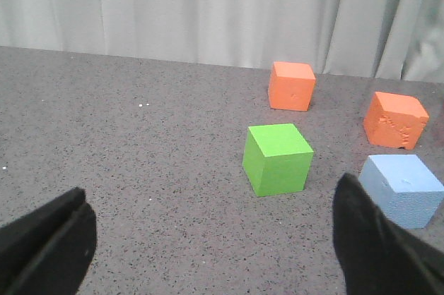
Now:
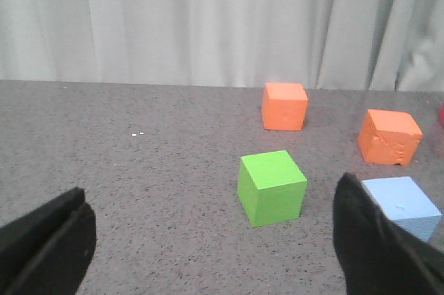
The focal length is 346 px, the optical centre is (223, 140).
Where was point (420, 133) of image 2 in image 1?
[426, 116]
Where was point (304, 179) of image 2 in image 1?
[311, 150]
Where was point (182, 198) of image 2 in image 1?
[187, 166]
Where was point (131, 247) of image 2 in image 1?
[137, 206]
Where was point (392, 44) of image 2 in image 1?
[401, 32]
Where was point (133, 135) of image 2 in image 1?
[140, 105]
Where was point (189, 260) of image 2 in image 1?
[193, 222]
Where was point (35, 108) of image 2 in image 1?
[42, 74]
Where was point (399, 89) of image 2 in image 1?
[405, 79]
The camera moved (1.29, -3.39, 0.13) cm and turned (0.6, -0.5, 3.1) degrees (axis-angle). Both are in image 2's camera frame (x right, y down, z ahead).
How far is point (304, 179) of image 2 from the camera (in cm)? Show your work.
Same point in image 1: (311, 150)
Lens distortion: small
Without the rotation = (311, 150) rotated by (-0.6, 0.5, -3.1) degrees = (315, 149)
Disparity in y = 149 - 179 = -30 px
Pixels from centre = 149 - 140 = 9 px
Depth = (focal length · move down - pixels from centre · move ahead) / disparity = (346 · (-3.39) - 9 · 0.13) / (-30) = (-1172.94 - 1.17) / (-30) = -1174.11 / (-30) = 39.1 cm
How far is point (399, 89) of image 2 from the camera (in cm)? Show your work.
Same point in image 1: (405, 79)
Lens distortion: small
Without the rotation = (405, 79) rotated by (-0.6, 0.5, -3.1) degrees = (405, 73)
Disparity in y = 73 - 89 = -16 px
Pixels from centre = 73 - 140 = -67 px
Depth = (focal length · move down - pixels from centre · move ahead) / disparity = (346 · (-3.39) - (-67) · 0.13) / (-16) = (-1172.94 - (-8.71)) / (-16) = -1164.23 / (-16) = 72.8 cm
